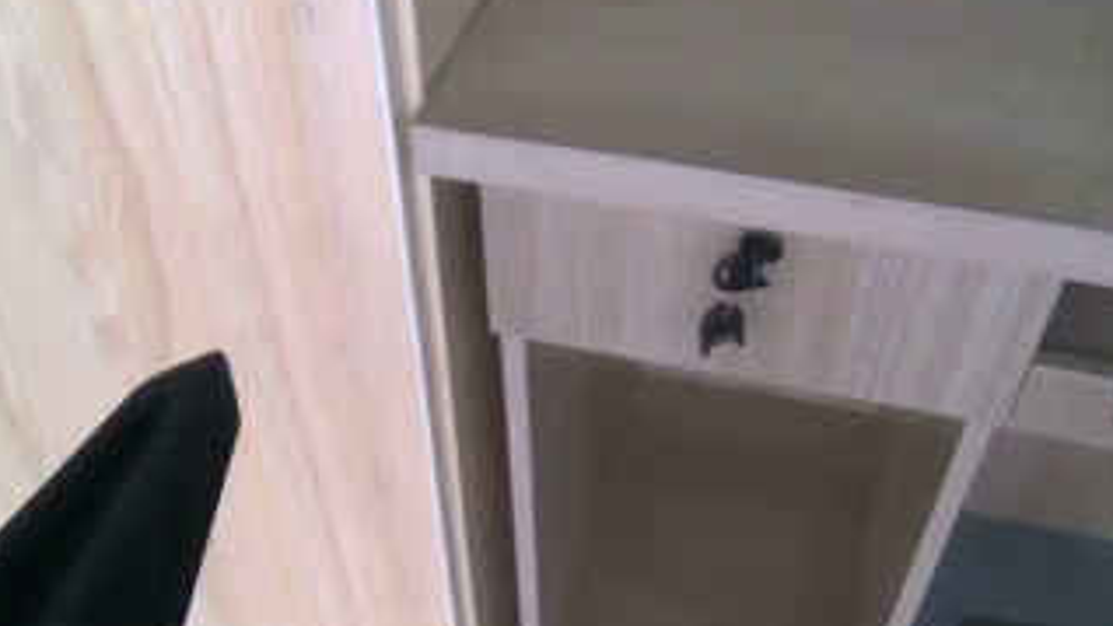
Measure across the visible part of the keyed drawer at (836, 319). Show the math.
True span ≈ 28.1 cm
Edge pixels: (487, 262), (1029, 351)
Span in the image = sqrt((1029 - 487)^2 + (351 - 262)^2) = 549 px
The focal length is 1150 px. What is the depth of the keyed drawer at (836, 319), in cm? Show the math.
Distance from the camera = focal length * true span / span in the image = 1150 * 28.1 / 549 = 58.9 cm
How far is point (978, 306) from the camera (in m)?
0.559
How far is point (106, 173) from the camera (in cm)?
61.6
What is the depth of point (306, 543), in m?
0.849
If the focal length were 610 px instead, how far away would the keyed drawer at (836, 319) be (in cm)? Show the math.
Distance from the camera = focal length * true span / span in the image = 610 * 28.1 / 549 = 31.2 cm
